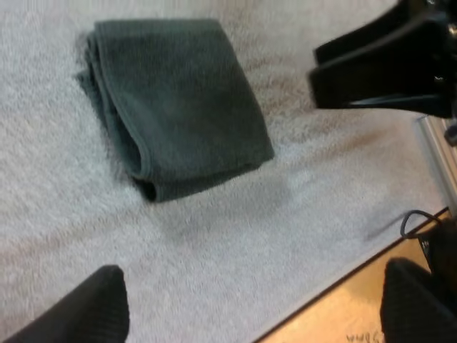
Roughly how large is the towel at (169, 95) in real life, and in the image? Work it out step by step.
Actual size ≈ 15.2 cm
Edge pixels: (135, 20), (211, 186)
Size in the image = sqrt((211 - 135)^2 + (186 - 20)^2) = 183 px
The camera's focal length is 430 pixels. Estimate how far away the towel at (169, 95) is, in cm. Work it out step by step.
Distance from the camera = focal length * actual size / size in the image = 430 * 15.2 / 183 = 35.7 cm
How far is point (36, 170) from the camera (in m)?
0.322
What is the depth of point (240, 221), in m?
0.409
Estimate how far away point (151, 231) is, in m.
0.359
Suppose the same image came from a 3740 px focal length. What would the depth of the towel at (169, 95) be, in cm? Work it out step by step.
Distance from the camera = focal length * actual size / size in the image = 3740 * 15.2 / 183 = 310.6 cm
